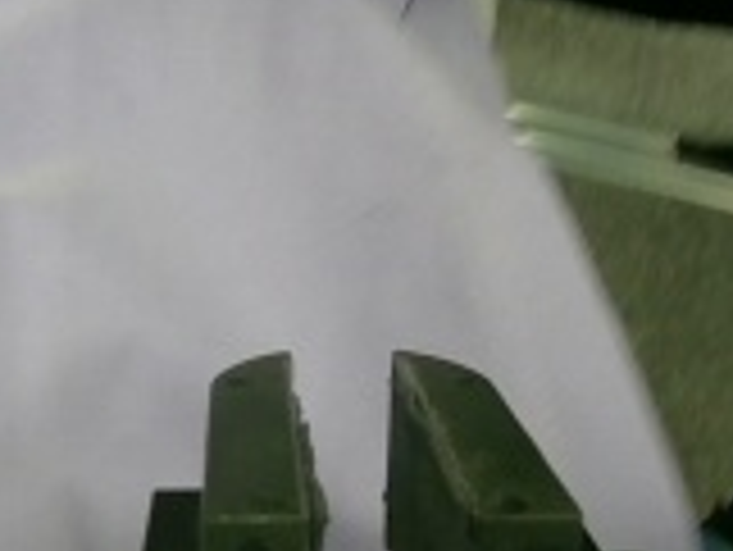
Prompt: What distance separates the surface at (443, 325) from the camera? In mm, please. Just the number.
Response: 174

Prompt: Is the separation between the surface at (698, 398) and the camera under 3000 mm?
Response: Yep.

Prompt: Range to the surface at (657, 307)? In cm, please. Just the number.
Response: 113.8

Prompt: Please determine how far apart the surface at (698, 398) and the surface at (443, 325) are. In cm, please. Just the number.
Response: 96.7

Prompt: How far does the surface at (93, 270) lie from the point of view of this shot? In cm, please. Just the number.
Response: 16.8

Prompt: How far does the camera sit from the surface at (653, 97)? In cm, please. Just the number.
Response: 135.8

